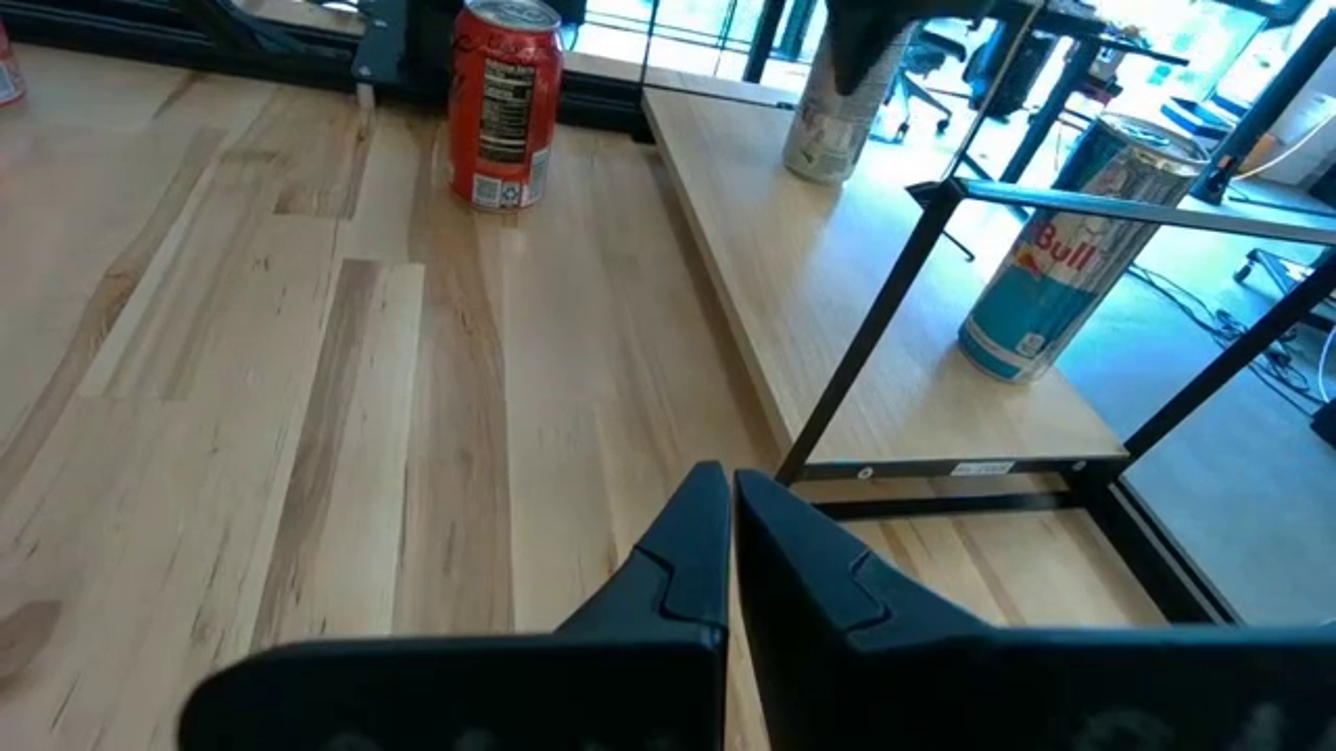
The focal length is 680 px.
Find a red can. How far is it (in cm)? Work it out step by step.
Position in the image: (508, 44)
Opposite edges: (452, 100), (556, 107)
Apparent size = √((556 - 452)² + (107 - 100)²) = 104 px
True size ≈ 6.1 cm
Depth = focal length × true size / apparent size = 680 × 6.1 / 104 = 39.9 cm
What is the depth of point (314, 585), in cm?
24.6
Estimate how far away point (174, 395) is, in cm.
29.0
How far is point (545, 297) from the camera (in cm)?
40.3
